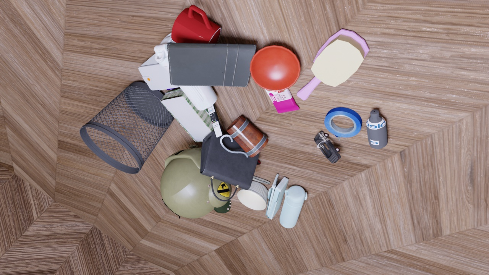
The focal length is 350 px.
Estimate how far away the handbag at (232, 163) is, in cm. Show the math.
Opposite edges: (201, 150), (255, 169)
Physical size across the view ≈ 17.9 cm
Size in pixels = √((255 - 201)² + (169 - 150)²) = 57 px
Distance = focal length × physical size / size in pixels = 350 × 17.9 / 57 = 109.9 cm
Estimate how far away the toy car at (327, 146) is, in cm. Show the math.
Opposite edges: (317, 133), (337, 161)
Physical size across the view ≈ 9.6 cm
Size in pixels = √((337 - 317)² + (161 - 133)²) = 34 px
Distance = focal length × physical size / size in pixels = 350 × 9.6 / 34 = 98.8 cm
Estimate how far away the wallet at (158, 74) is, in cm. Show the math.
Opposite edges: (151, 55), (175, 88)
Physical size across the view ≈ 12.2 cm
Size in pixels = √((175 - 151)² + (88 - 55)²) = 41 px
Distance = focal length × physical size / size in pixels = 350 × 12.2 / 41 = 104.1 cm
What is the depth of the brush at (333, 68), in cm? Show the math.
Opposite edges: (358, 34), (302, 100)
Physical size across the view ≈ 20.2 cm
Size in pixels = √((358 - 302)² + (100 - 34)²) = 87 px
Distance = focal length × physical size / size in pixels = 350 × 20.2 / 87 = 81.3 cm
